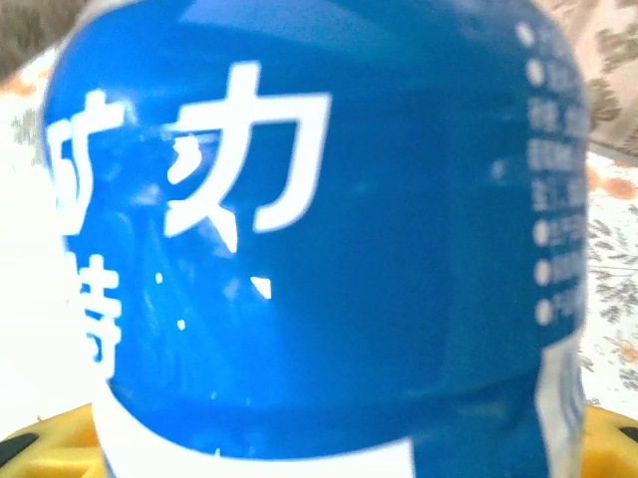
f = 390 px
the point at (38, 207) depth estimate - 456 millimetres.
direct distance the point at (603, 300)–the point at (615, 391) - 79 millimetres.
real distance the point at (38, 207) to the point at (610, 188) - 638 millimetres.
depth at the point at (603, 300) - 345 millimetres.
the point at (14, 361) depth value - 365 millimetres.
